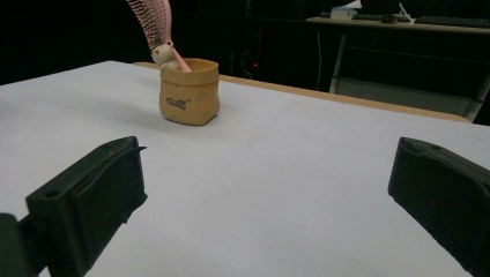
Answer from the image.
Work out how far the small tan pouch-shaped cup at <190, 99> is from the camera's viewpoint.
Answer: ~324 millimeters
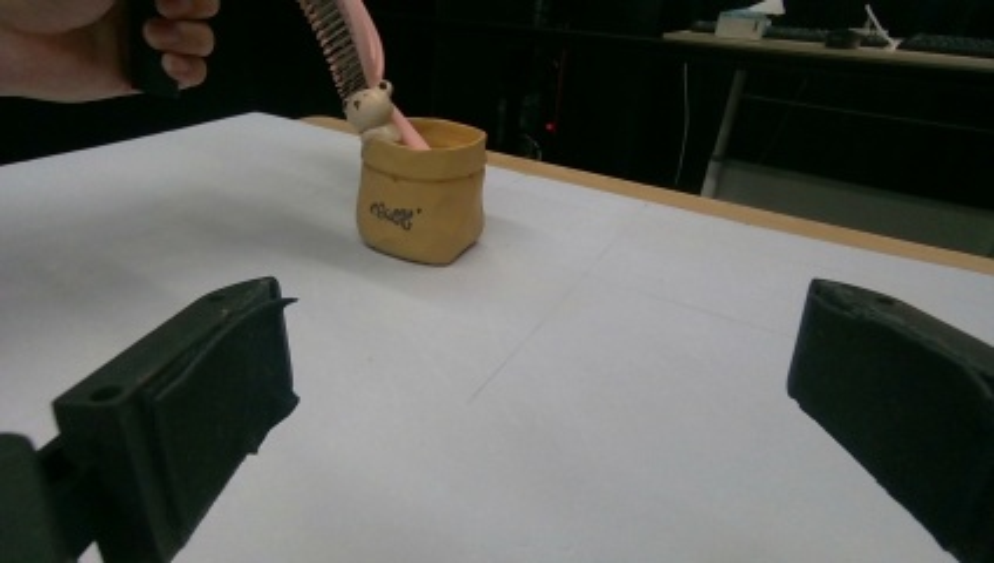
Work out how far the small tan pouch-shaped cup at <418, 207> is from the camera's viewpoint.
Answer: ~304 millimeters
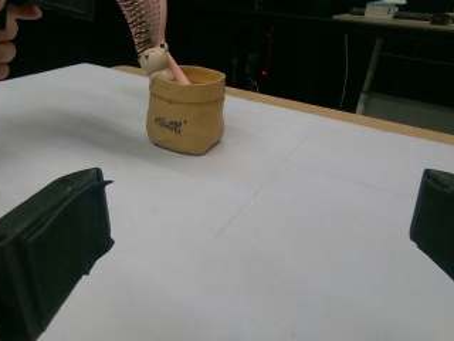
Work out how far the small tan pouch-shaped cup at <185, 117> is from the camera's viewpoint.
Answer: ~301 millimeters
